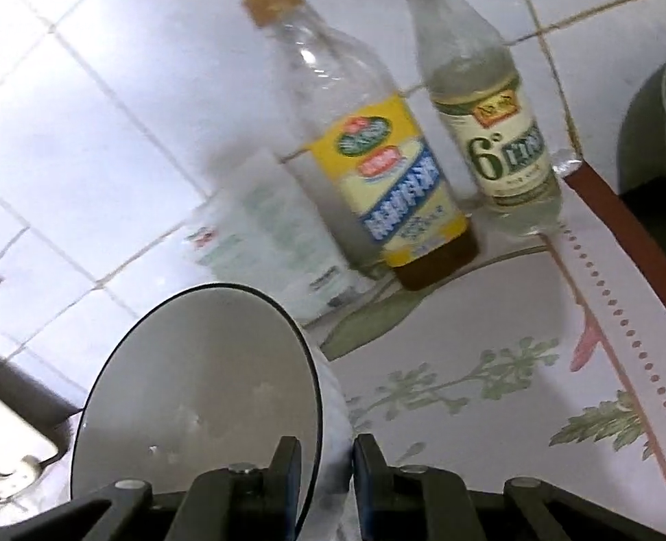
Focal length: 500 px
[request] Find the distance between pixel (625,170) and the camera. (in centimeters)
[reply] I'd estimate 41.9 cm.
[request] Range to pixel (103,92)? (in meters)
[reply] It's about 0.341 m away.
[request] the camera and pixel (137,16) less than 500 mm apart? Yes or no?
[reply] Yes
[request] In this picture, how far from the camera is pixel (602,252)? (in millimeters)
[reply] Its depth is about 341 mm.
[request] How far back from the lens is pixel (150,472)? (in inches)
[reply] About 6.5 in.
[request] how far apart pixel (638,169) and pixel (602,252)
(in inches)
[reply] ~5.7 in
